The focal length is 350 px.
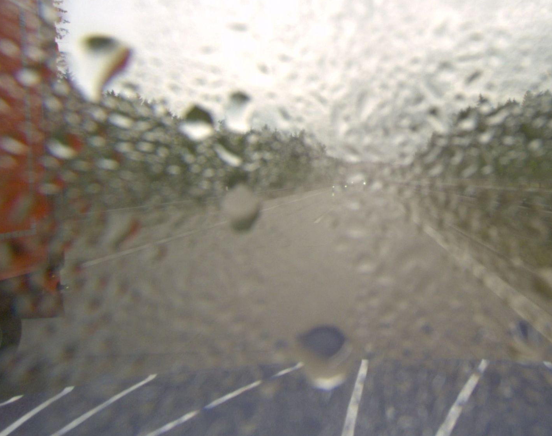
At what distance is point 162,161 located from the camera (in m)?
23.2

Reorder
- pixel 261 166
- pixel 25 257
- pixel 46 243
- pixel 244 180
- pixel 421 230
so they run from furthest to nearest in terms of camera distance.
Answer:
pixel 261 166 > pixel 244 180 > pixel 421 230 > pixel 46 243 > pixel 25 257

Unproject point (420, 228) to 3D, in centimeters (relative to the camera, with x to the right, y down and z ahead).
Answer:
(465, 39, 1071)

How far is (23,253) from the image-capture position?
363 centimetres

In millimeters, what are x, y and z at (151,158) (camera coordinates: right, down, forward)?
(-7000, -3612, 23436)

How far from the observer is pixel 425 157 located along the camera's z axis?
319 centimetres

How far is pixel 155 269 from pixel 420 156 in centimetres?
595

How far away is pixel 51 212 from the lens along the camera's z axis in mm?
3994

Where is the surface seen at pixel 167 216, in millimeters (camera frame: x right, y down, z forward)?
(-5066, -150, 19823)

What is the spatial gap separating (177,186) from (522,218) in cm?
2151

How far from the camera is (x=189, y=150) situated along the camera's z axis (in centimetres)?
2525

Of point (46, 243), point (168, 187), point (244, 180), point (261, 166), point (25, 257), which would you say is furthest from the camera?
point (261, 166)

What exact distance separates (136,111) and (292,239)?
14.5 metres

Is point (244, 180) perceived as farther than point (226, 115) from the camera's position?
No

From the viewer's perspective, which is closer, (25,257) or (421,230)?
(25,257)

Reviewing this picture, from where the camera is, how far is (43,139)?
145 inches

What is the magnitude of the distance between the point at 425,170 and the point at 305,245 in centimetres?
556

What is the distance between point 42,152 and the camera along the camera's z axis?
367cm

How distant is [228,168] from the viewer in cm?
3210

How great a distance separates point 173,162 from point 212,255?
54.4ft

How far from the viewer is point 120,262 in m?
8.54

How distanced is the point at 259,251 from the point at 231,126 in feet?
206
